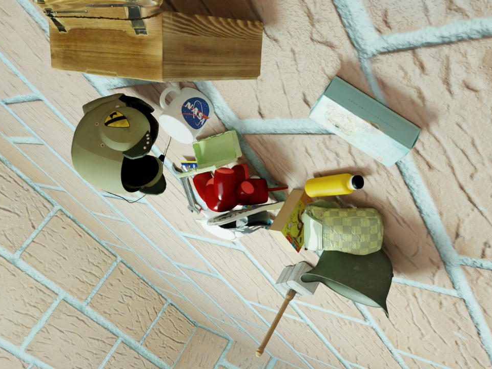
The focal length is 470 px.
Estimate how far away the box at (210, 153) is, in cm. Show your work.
Endpoints: (177, 174), (242, 154)
True span ≈ 16.5 cm
Span in the image = √((242 - 177)² + (174 - 154)²) = 68 px
Depth = focal length × true span / span in the image = 470 × 16.5 / 68 = 114.0 cm
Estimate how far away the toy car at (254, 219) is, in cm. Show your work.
Endpoints: (241, 226), (271, 221)
True span ≈ 8.8 cm
Span in the image = √((271 - 241)² + (226 - 221)²) = 30 px
Depth = focal length × true span / span in the image = 470 × 8.8 / 30 = 137.9 cm
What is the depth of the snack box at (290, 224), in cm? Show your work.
Endpoints: (299, 189), (286, 250)
True span ≈ 15.4 cm
Span in the image = √((299 - 286)² + (250 - 189)²) = 62 px
Depth = focal length × true span / span in the image = 470 × 15.4 / 62 = 116.7 cm
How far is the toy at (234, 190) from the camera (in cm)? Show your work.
Endpoints: (206, 205), (287, 187)
True span ≈ 20.8 cm
Span in the image = √((287 - 206)² + (205 - 187)²) = 83 px
Depth = focal length × true span / span in the image = 470 × 20.8 / 83 = 117.8 cm
